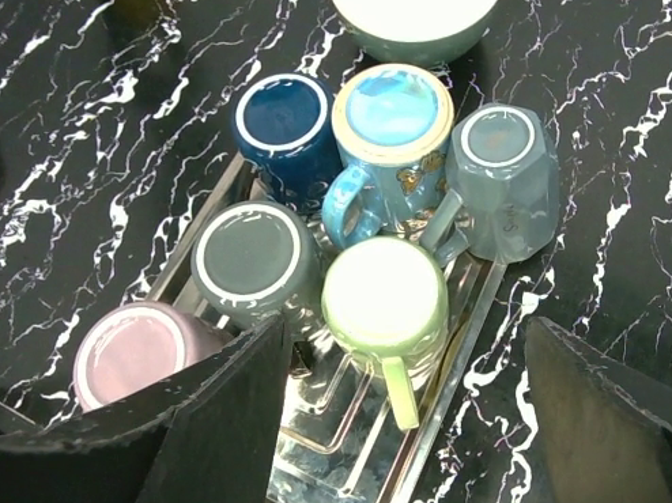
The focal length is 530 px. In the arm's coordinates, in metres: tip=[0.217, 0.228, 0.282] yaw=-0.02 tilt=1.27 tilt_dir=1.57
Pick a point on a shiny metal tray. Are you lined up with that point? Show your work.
Shiny metal tray: at (346, 471)
Going straight down, the gripper lands at: (439, 426)
Offset right in the picture ≈ -0.069 m
Offset up in the picture ≈ -0.030 m
Picture right, in the arm's axes = (cos(yaw), sin(yaw)) = (cos(-0.02), sin(-0.02)) = (1.000, -0.020)
Picture up, in the arm's axes = (-sin(yaw), cos(yaw)) = (0.020, 1.000)
Move = offset right × picture right + offset up × picture up = -0.069 × (1.000, -0.020) + (-0.030) × (0.020, 1.000) = (-0.070, -0.029) m
New position = tip + move = (0.217, 0.228) + (-0.070, -0.029) = (0.147, 0.199) m
Length of the move = √((-0.070)² + (-0.029)²) = 0.076 m
Lined up (within 0.02 m)? 0.076 ≥ 0.02, so no
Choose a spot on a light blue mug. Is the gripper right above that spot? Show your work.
Light blue mug: at (395, 108)
Going straight down, the gripper lands at: (439, 426)
Offset right in the picture ≈ -0.022 m
Offset up in the picture ≈ 0.196 m
Picture right, in the arm's axes = (cos(yaw), sin(yaw)) = (cos(-0.02), sin(-0.02)) = (1.000, -0.020)
Picture up, in the arm's axes = (-sin(yaw), cos(yaw)) = (0.020, 1.000)
Move = offset right × picture right + offset up × picture up = -0.022 × (1.000, -0.020) + 0.196 × (0.020, 1.000) = (-0.018, 0.196) m
New position = tip + move = (0.217, 0.228) + (-0.018, 0.196) = (0.199, 0.424) m
Length of the move = √((-0.018)² + 0.196²) = 0.197 m
Lined up (within 0.02 m)? 0.197 ≥ 0.02, so no
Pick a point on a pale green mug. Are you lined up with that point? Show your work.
Pale green mug: at (385, 288)
Going straight down, the gripper lands at: (439, 426)
Offset right in the picture ≈ -0.030 m
Offset up in the picture ≈ 0.076 m
Picture right, in the arm's axes = (cos(yaw), sin(yaw)) = (cos(-0.02), sin(-0.02)) = (1.000, -0.020)
Picture up, in the arm's axes = (-sin(yaw), cos(yaw)) = (0.020, 1.000)
Move = offset right × picture right + offset up × picture up = -0.030 × (1.000, -0.020) + 0.076 × (0.020, 1.000) = (-0.028, 0.077) m
New position = tip + move = (0.217, 0.228) + (-0.028, 0.077) = (0.189, 0.305) m
Length of the move = √((-0.028)² + 0.077²) = 0.082 m
Lined up (within 0.02 m)? 0.082 ≥ 0.02, so no
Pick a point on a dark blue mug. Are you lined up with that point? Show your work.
Dark blue mug: at (282, 128)
Going straight down, the gripper lands at: (439, 426)
Offset right in the picture ≈ -0.109 m
Offset up in the picture ≈ 0.205 m
Picture right, in the arm's axes = (cos(yaw), sin(yaw)) = (cos(-0.02), sin(-0.02)) = (1.000, -0.020)
Picture up, in the arm's axes = (-sin(yaw), cos(yaw)) = (0.020, 1.000)
Move = offset right × picture right + offset up × picture up = -0.109 × (1.000, -0.020) + 0.205 × (0.020, 1.000) = (-0.105, 0.207) m
New position = tip + move = (0.217, 0.228) + (-0.105, 0.207) = (0.112, 0.435) m
Length of the move = √((-0.105)² + 0.207²) = 0.232 m
Lined up (within 0.02 m)? 0.232 ≥ 0.02, so no
